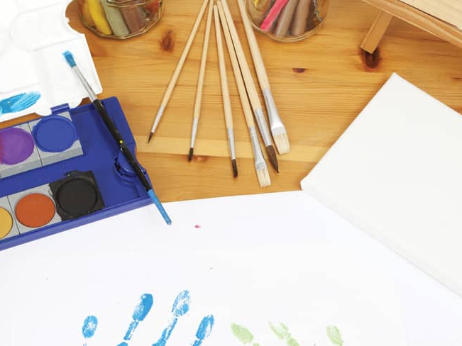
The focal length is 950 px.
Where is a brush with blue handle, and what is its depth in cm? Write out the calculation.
Position in the image: (116, 135)
Opposite edges: (66, 51), (170, 222)
Size in the image = √((170 − 66)² + (222 − 51)²) = 200 px
Physical size ≈ 14.4 cm
Distance = focal length × physical size / size in the image = 950 × 14.4 / 200 = 68.4 cm
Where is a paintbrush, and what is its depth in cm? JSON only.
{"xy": [247, 76], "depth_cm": 71.6}
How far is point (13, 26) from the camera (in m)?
0.699
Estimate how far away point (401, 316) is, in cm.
66.8
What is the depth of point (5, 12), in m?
0.700
